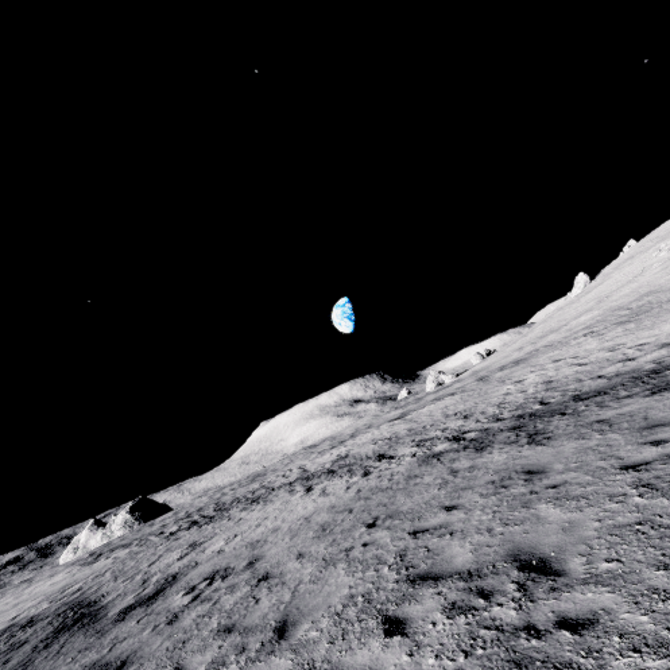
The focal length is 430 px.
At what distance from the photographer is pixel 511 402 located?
21.2 metres

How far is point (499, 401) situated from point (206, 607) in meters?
18.5

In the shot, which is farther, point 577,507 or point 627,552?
point 577,507

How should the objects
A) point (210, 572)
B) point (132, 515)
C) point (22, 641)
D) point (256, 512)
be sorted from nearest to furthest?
point (210, 572) → point (22, 641) → point (256, 512) → point (132, 515)

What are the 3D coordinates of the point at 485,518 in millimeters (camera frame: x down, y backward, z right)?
(3373, -7498, 2768)

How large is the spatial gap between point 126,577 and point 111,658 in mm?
13348

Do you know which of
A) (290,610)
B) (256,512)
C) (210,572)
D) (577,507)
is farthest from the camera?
(256,512)

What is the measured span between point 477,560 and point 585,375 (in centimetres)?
1594

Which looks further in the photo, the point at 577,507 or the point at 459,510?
the point at 459,510

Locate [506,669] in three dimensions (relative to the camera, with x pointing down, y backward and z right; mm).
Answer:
(3063, -3655, 1567)

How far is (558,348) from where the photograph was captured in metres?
33.6

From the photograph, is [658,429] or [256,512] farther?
[256,512]

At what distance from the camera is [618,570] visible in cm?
430

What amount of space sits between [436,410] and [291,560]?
1009 inches

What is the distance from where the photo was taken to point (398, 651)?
15.3 feet

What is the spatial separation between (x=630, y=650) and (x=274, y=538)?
12.6 metres

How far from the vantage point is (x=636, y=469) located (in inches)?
261

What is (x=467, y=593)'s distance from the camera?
17.2 ft

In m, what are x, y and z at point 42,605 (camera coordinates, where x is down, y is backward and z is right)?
(15.21, -24.16, -16.17)

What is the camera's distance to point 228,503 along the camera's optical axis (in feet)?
128

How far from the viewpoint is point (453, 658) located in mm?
4130

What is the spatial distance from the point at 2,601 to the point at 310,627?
168 feet

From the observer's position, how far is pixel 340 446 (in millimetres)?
45152
